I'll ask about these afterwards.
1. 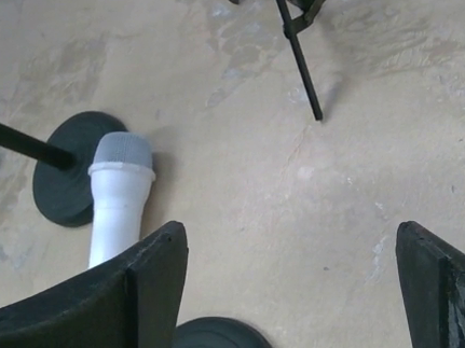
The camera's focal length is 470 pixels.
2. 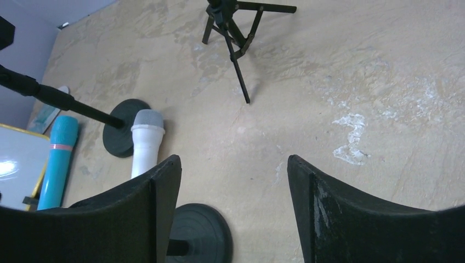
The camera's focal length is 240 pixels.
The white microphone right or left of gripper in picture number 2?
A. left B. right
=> A
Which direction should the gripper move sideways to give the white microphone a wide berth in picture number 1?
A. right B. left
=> A
